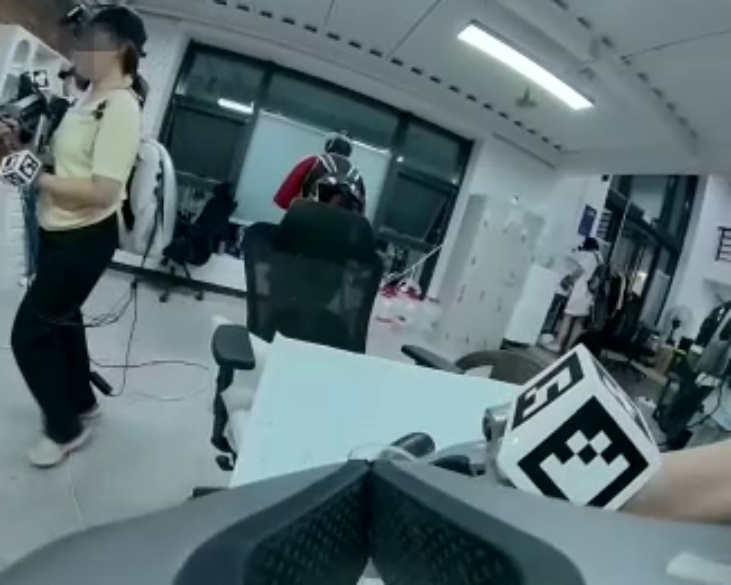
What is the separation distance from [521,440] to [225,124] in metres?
4.022

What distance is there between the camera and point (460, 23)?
225.9 cm

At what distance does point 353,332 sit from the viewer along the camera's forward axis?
3.923 feet

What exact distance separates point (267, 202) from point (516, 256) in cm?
292.7

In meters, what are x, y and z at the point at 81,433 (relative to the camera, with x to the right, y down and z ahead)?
(-1.126, 0.556, 1.051)

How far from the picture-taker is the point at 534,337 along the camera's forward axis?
4154 millimetres

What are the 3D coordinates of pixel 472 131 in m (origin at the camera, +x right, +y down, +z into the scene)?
(1.269, -1.938, 3.746)

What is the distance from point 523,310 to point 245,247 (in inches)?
150.70

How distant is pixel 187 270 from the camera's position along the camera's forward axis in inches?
117.90

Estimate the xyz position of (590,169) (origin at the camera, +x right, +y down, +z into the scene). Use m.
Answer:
(2.761, -1.530, 3.595)

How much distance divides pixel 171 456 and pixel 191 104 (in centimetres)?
350.6

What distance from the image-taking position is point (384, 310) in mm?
3621

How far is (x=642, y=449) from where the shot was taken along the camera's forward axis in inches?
5.00

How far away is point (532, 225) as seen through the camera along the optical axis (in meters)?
3.753

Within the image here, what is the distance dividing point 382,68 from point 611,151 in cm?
277.2

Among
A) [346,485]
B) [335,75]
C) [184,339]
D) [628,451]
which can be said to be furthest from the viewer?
[335,75]

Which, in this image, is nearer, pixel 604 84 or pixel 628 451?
pixel 628 451

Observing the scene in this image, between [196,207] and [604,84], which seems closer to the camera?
[604,84]

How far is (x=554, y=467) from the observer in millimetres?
138

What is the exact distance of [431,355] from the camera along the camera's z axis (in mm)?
1009

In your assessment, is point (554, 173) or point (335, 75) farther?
point (554, 173)

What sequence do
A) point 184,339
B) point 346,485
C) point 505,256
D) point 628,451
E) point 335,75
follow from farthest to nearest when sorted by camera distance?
1. point 505,256
2. point 335,75
3. point 184,339
4. point 628,451
5. point 346,485

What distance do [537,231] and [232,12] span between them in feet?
13.485
